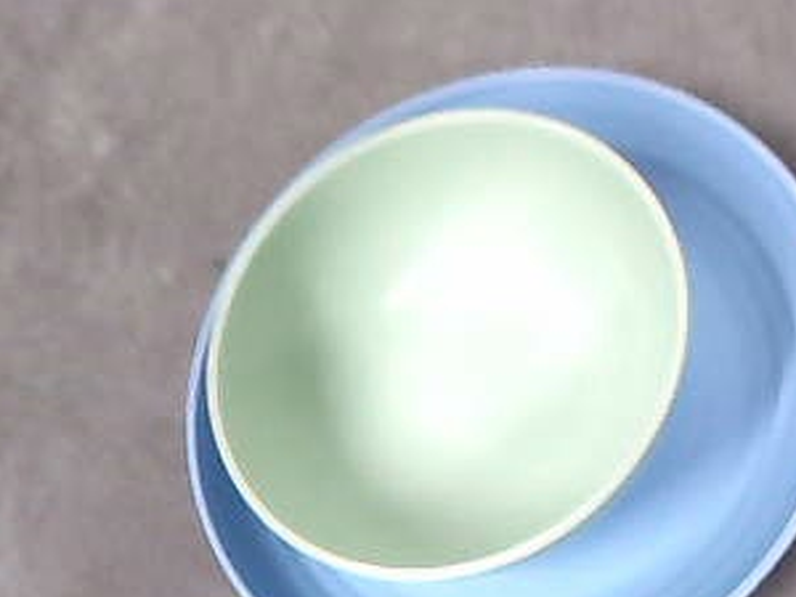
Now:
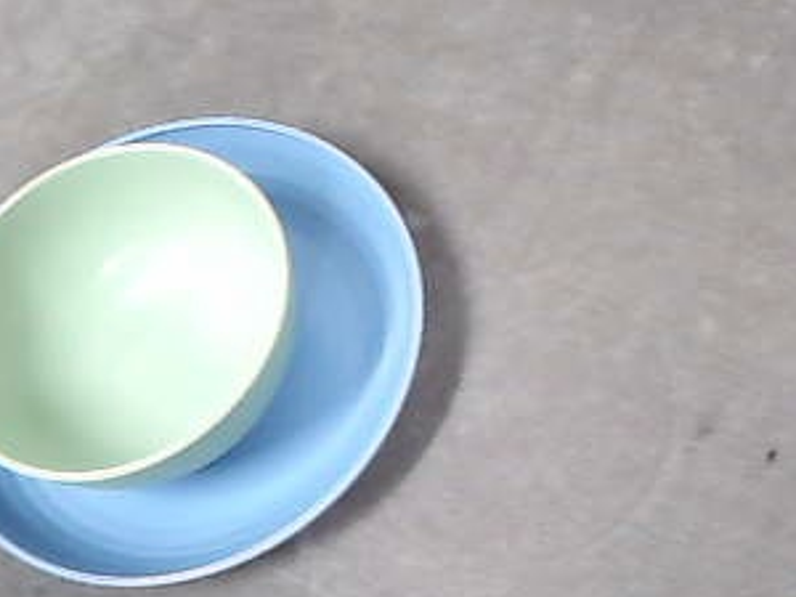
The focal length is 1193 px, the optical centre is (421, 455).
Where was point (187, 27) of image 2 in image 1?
out of view
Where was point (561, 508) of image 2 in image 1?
hidden
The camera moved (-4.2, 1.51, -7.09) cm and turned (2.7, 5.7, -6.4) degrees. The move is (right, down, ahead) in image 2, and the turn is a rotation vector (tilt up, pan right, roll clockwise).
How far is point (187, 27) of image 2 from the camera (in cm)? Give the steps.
Same point in image 1: out of view, so can't triangulate
Depth ≈ 55.2 cm
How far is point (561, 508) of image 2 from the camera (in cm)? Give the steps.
Same point in image 1: hidden, so can't triangulate
Depth ≈ 42.6 cm
